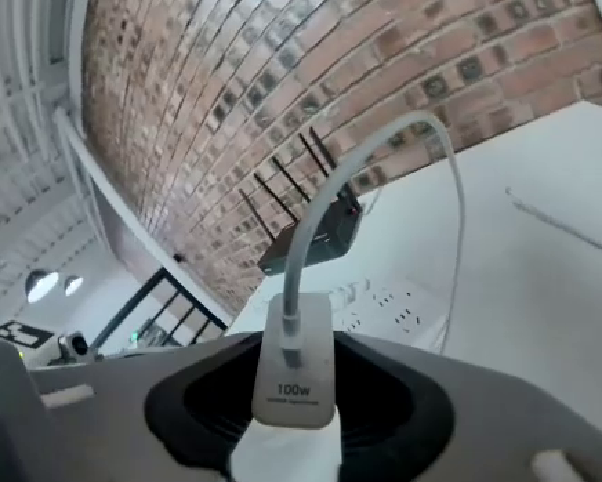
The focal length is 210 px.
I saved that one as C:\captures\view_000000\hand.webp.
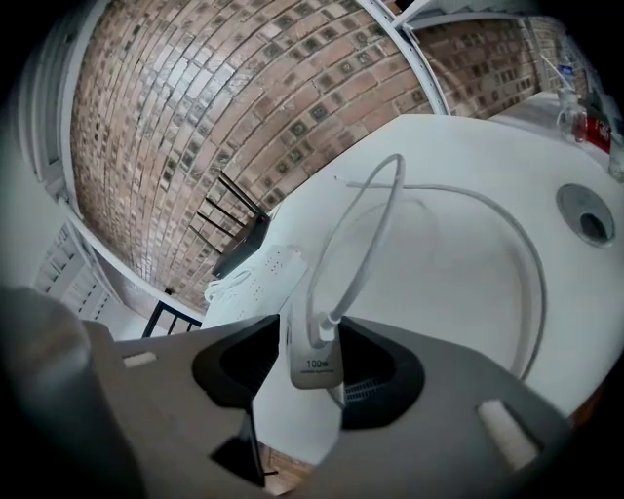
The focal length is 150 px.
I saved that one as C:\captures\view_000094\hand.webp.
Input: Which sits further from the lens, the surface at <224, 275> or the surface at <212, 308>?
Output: The surface at <224, 275>.
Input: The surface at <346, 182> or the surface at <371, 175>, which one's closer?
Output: The surface at <371, 175>.
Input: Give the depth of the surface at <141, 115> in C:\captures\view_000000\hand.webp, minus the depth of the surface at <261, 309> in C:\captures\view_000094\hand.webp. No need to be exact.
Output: 53 centimeters.
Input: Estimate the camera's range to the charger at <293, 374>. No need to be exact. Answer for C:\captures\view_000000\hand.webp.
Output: About 9 centimeters.
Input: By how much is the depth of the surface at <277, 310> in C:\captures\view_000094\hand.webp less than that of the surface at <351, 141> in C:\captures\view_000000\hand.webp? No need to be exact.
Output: 27 centimeters.
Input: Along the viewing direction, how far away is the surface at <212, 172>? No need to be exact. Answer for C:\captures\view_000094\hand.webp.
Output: About 46 centimeters.
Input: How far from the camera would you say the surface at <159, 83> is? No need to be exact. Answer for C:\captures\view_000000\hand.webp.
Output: About 57 centimeters.
